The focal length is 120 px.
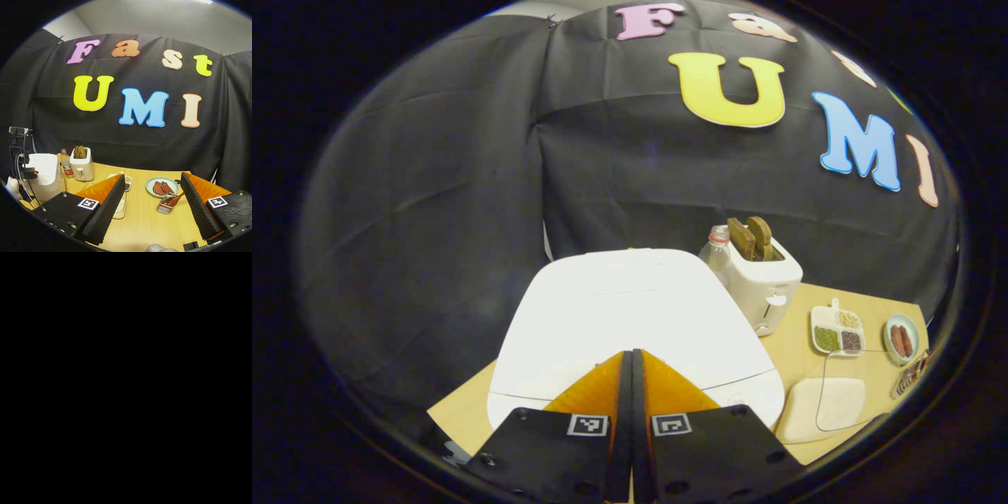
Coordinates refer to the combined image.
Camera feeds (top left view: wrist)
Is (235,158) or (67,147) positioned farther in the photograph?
(67,147)

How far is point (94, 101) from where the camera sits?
2.631 ft

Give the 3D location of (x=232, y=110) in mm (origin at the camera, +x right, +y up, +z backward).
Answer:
(882, 160, -632)

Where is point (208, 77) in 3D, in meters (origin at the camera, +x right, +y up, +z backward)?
(0.719, 0.523, -0.750)

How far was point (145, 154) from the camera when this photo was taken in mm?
848

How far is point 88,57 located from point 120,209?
1.178 m

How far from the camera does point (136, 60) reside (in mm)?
761

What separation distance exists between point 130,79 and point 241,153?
3.532ft

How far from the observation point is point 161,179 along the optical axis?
0.626 m

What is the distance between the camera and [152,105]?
31.49 inches

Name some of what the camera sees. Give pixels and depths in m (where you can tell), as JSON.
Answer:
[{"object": "desk", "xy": [148, 223]}, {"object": "chopstick holder", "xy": [165, 208], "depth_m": 0.338}]

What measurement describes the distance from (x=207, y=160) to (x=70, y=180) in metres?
1.070

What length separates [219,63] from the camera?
0.709 meters

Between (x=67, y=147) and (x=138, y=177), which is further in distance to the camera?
(x=67, y=147)

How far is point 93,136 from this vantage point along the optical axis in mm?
840

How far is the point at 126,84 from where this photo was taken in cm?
78.6

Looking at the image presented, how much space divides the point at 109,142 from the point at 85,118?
0.906 ft
